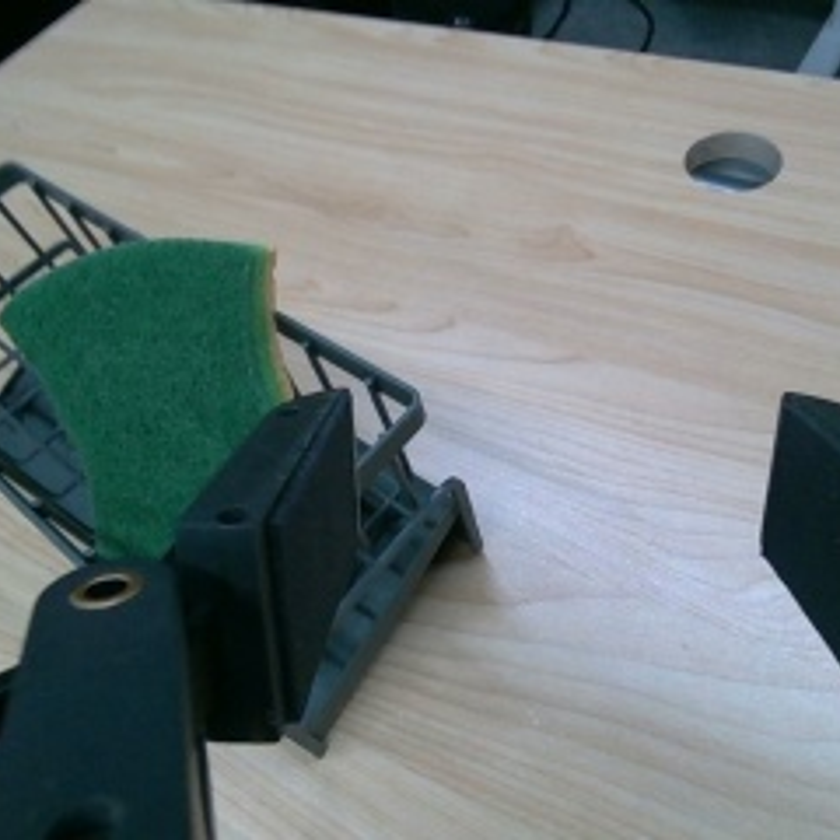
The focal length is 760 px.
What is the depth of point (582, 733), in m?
0.25
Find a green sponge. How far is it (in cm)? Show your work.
Position in the image: (141, 327)
Opposite edges: (69, 429), (275, 342)
Size in the image = √((275 − 69)² + (429 − 342)²) = 224 px
Physical size ≈ 6.4 cm
Distance from the camera = focal length × physical size ÷ size in the image = 760 × 6.4 ÷ 224 = 21.7 cm
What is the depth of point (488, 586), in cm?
28.5
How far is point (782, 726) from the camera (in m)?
0.24
